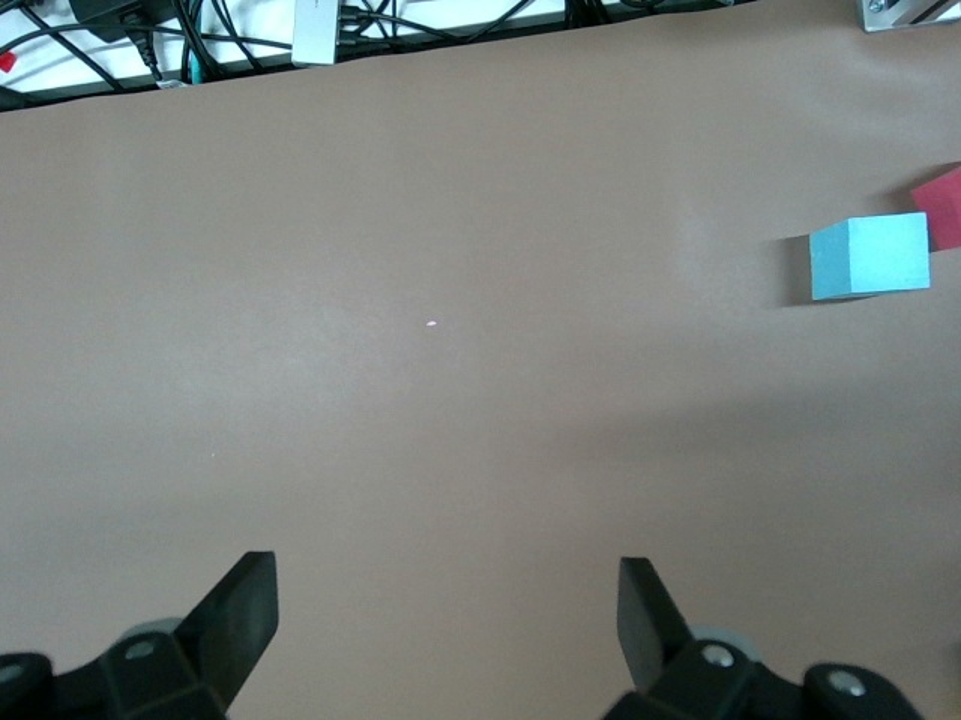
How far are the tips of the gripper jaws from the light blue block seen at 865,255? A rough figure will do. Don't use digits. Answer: Eighteen inches.
